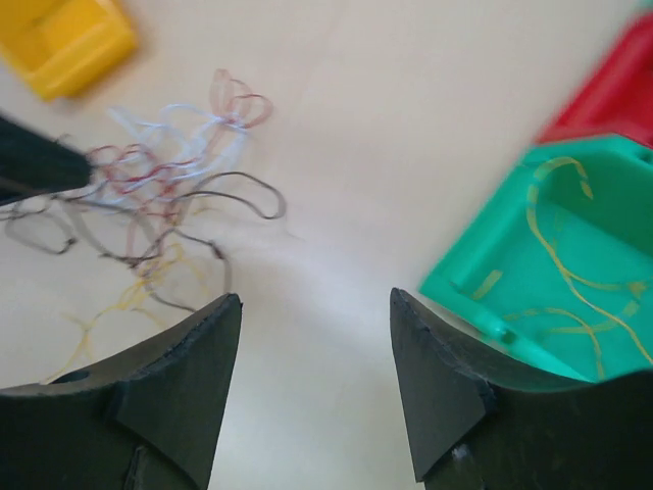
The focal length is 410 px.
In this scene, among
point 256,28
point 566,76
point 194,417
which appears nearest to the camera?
point 194,417

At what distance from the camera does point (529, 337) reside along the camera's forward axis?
0.251m

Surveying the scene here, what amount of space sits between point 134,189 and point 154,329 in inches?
5.49

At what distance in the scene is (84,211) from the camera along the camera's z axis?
390 mm

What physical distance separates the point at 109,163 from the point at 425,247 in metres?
0.321

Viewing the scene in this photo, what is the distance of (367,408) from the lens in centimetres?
26.6

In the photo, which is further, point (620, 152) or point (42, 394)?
point (620, 152)

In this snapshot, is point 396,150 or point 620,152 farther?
point 396,150

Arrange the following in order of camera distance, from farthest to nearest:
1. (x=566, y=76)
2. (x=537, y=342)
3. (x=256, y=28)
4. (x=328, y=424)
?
(x=256, y=28)
(x=566, y=76)
(x=328, y=424)
(x=537, y=342)

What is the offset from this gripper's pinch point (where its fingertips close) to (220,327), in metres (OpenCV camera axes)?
(-0.027, 0.004, -0.029)

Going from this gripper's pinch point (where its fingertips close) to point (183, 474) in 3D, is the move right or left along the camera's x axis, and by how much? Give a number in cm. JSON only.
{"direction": "left", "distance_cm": 2.8}

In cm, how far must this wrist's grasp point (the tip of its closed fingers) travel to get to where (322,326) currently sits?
14.7

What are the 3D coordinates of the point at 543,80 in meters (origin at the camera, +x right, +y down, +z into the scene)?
(0.163, -0.127, 0.303)

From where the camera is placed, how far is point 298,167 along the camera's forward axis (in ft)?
1.110

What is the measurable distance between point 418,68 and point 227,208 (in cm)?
20.0

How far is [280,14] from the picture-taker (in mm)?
399

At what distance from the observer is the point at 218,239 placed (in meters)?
0.339

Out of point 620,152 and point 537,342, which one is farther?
point 537,342

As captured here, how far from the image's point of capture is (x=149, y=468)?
0.075m

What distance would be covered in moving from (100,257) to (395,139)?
28.3 cm

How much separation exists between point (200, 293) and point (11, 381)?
19.6 cm

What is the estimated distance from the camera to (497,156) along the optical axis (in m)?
0.294

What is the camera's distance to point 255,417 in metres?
0.285

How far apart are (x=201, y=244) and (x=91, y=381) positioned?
28.1cm

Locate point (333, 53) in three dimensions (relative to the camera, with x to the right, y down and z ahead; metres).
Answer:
(0.004, -0.177, 0.366)

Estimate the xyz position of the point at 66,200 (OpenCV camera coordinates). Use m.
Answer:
(-0.263, -0.048, 0.401)

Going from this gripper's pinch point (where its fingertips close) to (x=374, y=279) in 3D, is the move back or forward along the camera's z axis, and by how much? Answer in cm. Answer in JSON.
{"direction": "forward", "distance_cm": 14.3}
